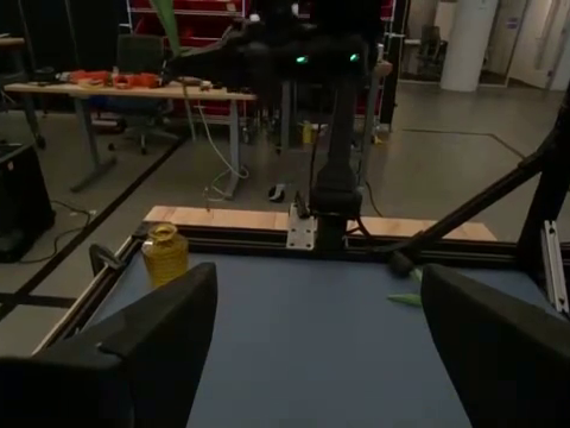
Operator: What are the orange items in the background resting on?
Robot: A wooden-topped desk
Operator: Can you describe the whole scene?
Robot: A blue-grey work surface with a dark metal frame fills the foreground, with black gripper fingers at the lower left and right. A yellow vase stands on the left and a green item lies on the right, with a dark robot arm mounted at the far edge. Behind it are a wooden-topped desk with orange items on it, an office chair, red shelving and an open grey floor.
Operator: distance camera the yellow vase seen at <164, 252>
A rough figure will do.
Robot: 0.6 m
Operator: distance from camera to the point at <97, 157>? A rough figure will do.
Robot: 3.3 m
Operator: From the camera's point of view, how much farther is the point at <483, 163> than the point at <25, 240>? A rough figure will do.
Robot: 1.3 m
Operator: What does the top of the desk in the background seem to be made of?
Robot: It seems to be made of light-coloured wood.
